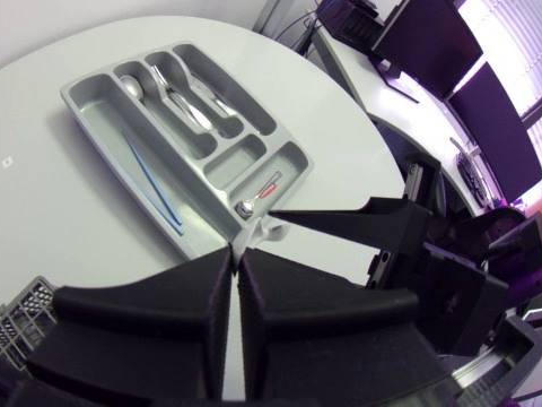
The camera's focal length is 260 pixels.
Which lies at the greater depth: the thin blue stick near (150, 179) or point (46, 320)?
Looks like the thin blue stick near (150, 179).
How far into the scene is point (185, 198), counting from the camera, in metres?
The depth is 0.35 m.
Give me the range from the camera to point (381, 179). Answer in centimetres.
Roughly 62 cm from the viewpoint.
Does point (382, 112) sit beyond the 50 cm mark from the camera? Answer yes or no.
Yes.
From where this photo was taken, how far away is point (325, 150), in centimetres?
That's 55 cm.
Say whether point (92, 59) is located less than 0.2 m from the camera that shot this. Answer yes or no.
No.
